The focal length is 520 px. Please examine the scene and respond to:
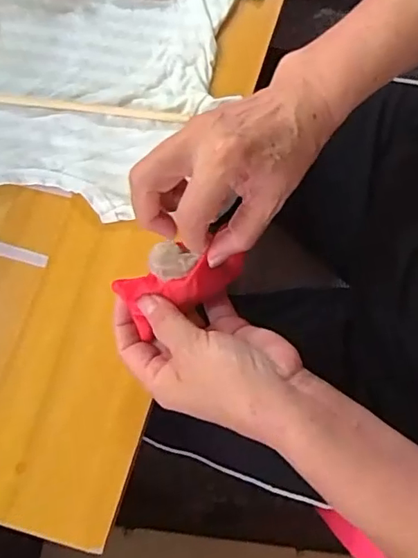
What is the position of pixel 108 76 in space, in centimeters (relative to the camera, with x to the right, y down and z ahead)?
(-8.5, -17.8, 45.6)

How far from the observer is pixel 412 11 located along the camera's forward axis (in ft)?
1.020

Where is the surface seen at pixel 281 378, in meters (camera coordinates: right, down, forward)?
(0.042, 0.056, 0.298)

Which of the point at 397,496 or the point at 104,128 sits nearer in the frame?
the point at 397,496

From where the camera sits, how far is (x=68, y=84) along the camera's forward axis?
1.499 feet

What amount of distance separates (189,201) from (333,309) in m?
0.238

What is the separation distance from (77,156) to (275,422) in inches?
10.89

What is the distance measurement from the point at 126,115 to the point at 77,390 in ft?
0.737

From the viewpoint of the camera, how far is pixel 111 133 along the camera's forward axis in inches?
17.35

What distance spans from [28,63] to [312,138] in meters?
0.284

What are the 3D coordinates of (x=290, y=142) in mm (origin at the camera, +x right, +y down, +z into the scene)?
(49, -82, 304)

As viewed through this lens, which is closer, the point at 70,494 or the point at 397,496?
the point at 397,496

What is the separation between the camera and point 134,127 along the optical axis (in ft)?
1.444

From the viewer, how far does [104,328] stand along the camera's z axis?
0.414 metres

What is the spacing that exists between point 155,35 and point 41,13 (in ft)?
0.347

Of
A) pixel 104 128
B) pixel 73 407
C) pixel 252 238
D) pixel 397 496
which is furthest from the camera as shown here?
pixel 104 128

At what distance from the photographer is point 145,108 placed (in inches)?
17.33

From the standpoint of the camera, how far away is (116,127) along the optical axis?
1.452ft

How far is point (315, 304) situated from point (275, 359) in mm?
200

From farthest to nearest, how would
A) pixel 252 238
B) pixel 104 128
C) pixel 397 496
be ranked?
1. pixel 104 128
2. pixel 252 238
3. pixel 397 496

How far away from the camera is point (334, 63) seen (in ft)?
1.027

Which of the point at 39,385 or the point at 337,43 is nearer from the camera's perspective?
the point at 337,43

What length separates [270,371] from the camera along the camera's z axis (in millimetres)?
299
